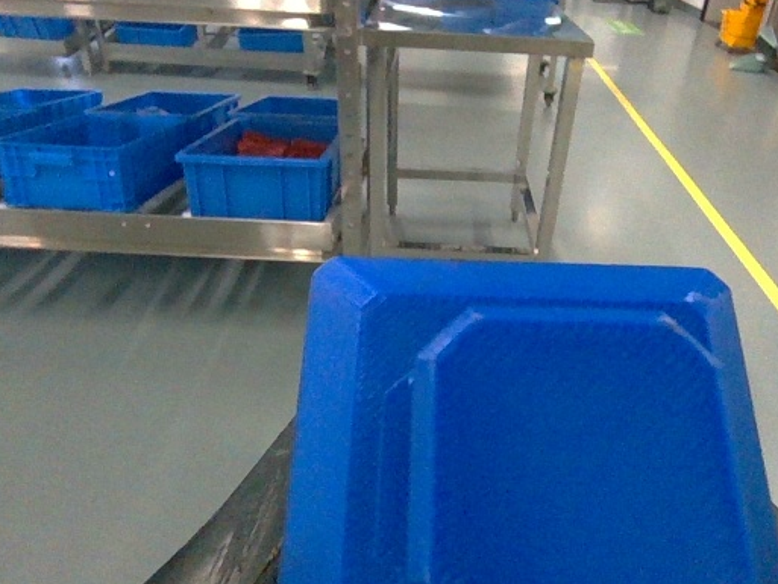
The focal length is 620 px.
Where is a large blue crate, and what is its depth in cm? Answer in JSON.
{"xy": [229, 185], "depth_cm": 145.5}
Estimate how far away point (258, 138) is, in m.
1.81
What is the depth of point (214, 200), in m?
1.47
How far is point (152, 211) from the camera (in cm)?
149.5
